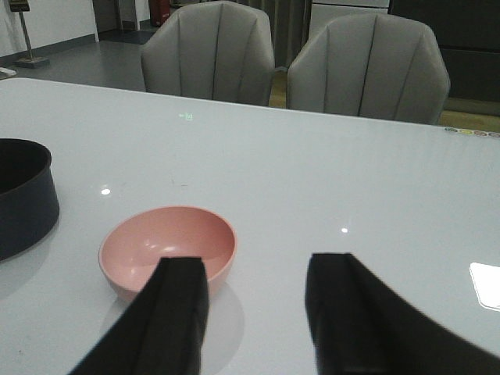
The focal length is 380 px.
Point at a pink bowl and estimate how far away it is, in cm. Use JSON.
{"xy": [174, 230], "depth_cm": 44.6}
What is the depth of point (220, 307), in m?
0.39
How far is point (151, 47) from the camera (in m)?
1.33
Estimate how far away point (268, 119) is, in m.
0.85
